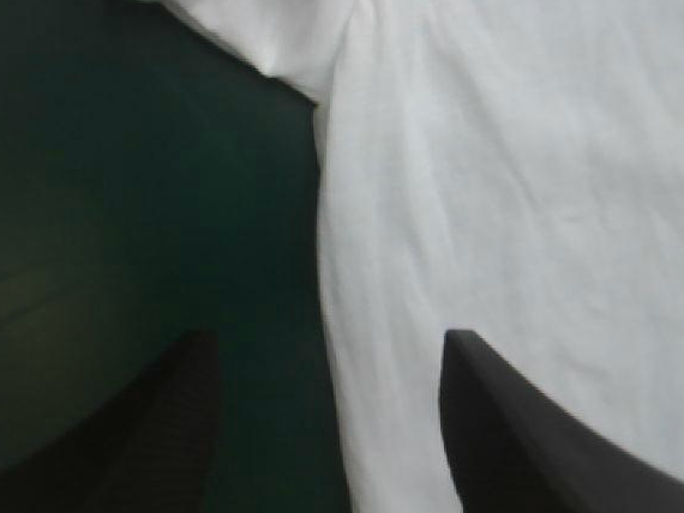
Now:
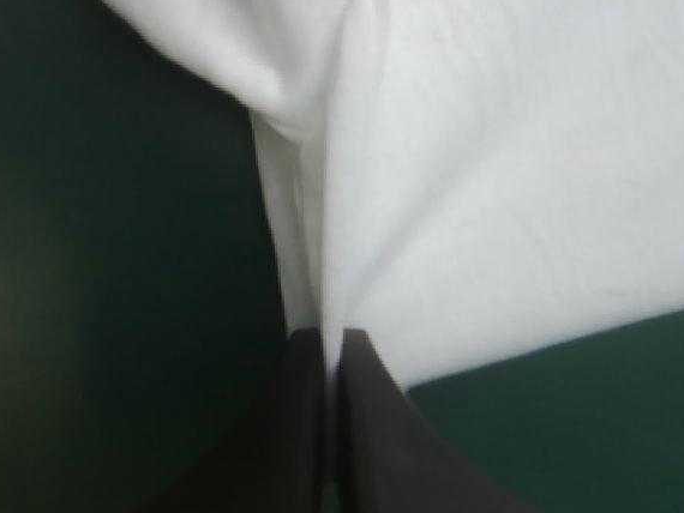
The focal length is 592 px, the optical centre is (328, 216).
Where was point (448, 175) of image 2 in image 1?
out of view
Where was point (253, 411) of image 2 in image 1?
on the gripper
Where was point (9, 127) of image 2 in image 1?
out of view
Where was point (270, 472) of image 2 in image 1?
on the gripper
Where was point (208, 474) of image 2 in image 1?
on the gripper
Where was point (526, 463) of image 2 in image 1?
out of view
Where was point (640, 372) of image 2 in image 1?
out of view
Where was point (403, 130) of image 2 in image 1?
out of view
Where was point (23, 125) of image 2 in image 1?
out of view
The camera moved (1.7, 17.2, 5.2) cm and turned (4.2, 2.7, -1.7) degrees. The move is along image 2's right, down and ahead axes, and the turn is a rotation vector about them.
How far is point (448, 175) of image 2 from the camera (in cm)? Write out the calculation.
Match in image 1: out of view, so can't triangulate
Depth by eye: about 12.9 cm
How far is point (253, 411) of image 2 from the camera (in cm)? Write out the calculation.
Match in image 1: it moves with the camera, so can't triangulate
Depth by eye: about 8.6 cm
